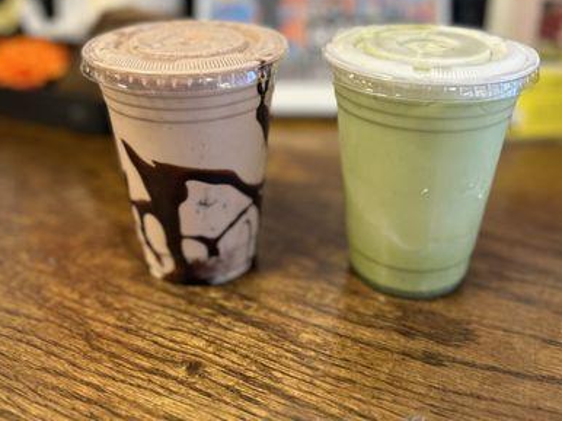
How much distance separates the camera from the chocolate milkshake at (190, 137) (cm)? It's roughly 39.5 cm from the lens.
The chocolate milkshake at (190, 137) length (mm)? Estimated 130 mm.
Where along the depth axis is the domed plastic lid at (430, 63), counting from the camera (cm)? The camera is 37.9 cm from the domed plastic lid at (430, 63).
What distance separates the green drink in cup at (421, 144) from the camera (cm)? 38.6 cm or so.
